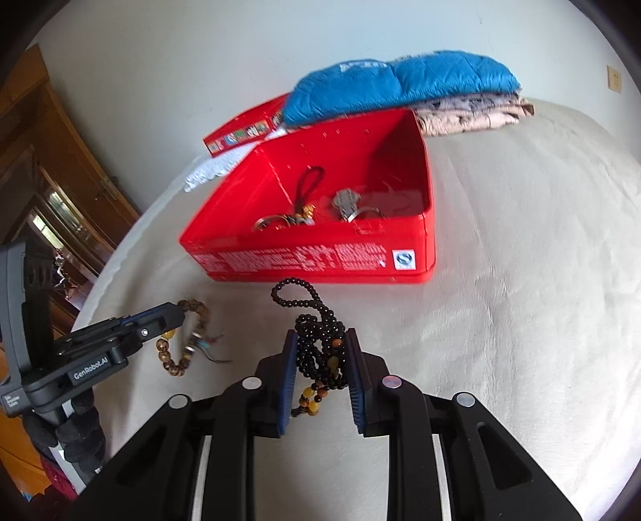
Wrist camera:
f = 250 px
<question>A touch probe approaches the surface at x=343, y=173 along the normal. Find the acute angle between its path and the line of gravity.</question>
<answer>1°</answer>
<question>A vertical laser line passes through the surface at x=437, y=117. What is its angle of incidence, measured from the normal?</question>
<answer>19°</answer>
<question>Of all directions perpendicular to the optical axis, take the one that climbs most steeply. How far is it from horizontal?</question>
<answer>45°</answer>
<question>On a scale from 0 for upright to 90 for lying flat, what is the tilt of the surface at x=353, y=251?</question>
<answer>2°</answer>
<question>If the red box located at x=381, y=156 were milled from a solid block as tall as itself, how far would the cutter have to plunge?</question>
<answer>0.064 meters</answer>
